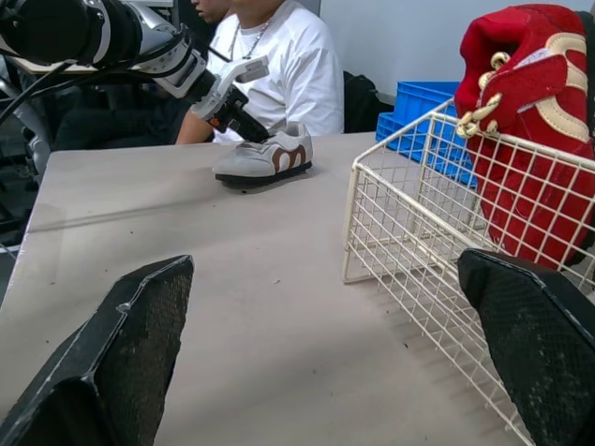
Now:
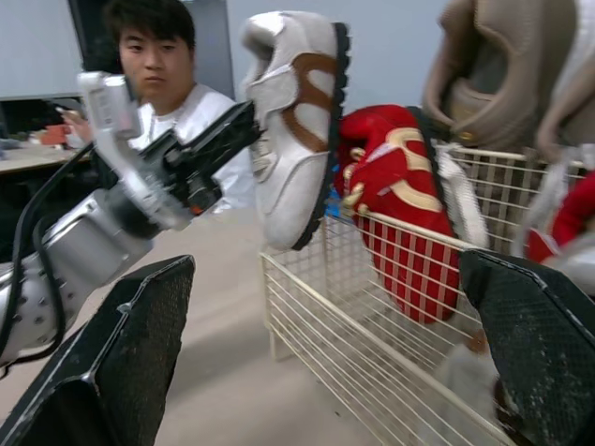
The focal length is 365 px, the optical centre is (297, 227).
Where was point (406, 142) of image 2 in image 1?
[567, 52]
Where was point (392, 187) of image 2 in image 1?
[537, 104]
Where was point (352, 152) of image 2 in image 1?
[495, 57]
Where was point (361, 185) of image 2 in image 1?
[499, 95]
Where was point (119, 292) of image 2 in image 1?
on the gripper
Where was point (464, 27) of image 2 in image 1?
out of view
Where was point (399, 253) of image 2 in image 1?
[528, 183]
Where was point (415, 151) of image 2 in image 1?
[576, 64]
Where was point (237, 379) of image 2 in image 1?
[305, 292]
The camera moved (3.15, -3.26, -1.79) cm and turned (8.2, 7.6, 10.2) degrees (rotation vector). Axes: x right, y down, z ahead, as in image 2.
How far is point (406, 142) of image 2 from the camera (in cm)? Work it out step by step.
Match in image 1: (567, 52)
Lens distortion: too large to triangulate
Estimated depth ≈ 24.6 cm
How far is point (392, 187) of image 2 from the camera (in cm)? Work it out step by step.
Match in image 1: (537, 104)
Lens distortion: too large to triangulate
Estimated depth ≈ 24.2 cm
